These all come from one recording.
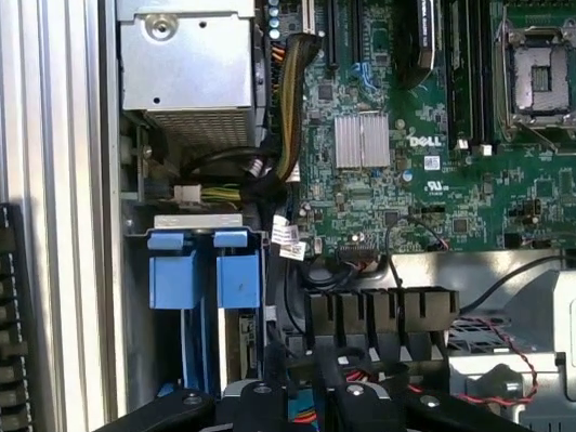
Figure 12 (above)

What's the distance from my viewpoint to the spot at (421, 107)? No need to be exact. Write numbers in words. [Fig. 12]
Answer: Fourteen inches
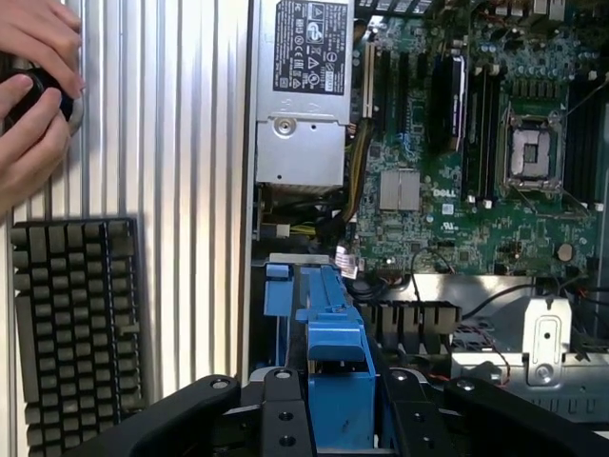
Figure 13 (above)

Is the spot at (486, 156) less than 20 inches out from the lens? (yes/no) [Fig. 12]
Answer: Yes
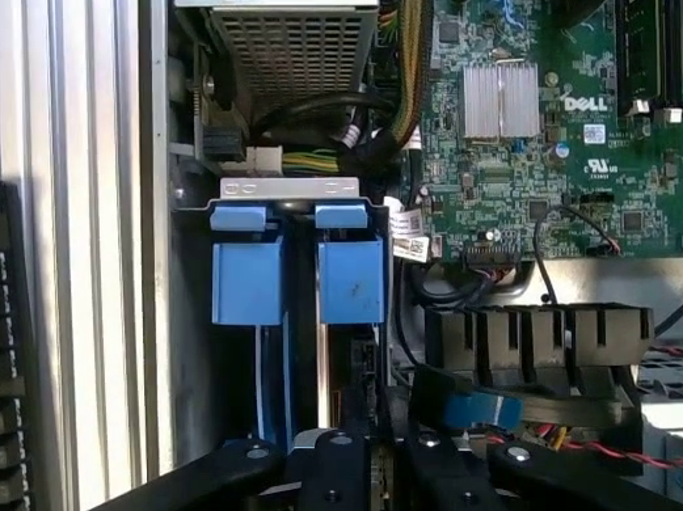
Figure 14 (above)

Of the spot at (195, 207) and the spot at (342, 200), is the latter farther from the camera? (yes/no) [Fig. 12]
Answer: Yes
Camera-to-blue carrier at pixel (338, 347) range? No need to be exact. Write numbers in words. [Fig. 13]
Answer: Five inches
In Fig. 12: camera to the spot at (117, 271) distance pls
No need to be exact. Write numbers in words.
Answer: Eight inches
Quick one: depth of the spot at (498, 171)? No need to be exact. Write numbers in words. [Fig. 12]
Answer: Fifteen inches
